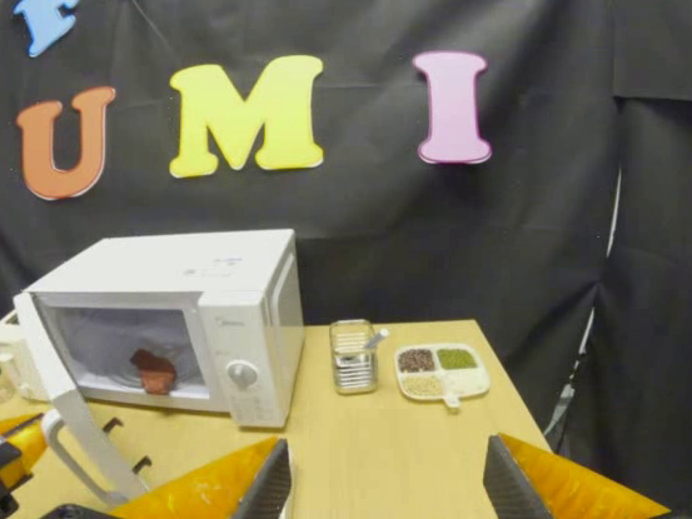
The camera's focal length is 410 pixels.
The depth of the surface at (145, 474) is 43.0 centimetres.
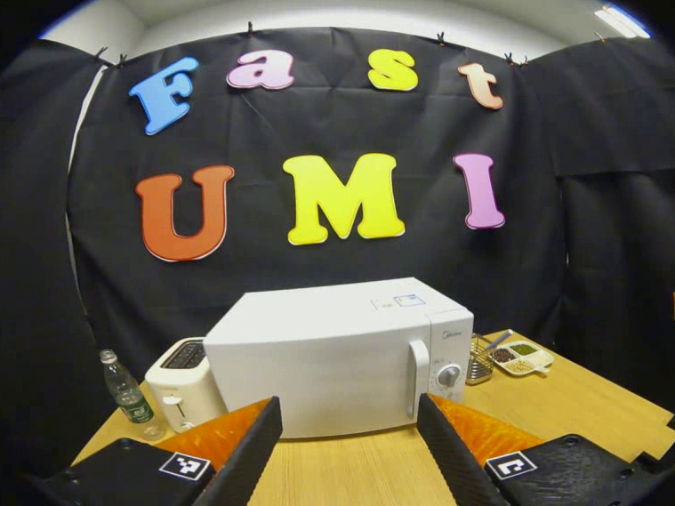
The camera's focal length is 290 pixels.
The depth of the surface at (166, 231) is 68.8 centimetres.
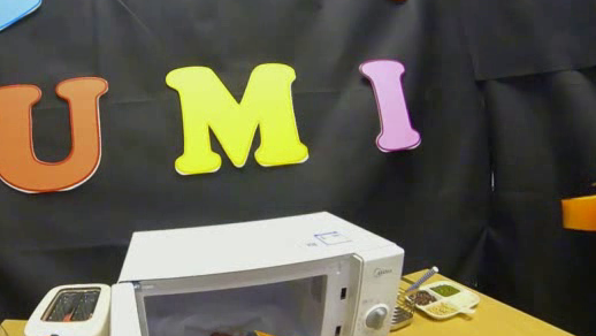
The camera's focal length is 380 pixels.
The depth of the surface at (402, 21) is 107.9 centimetres.
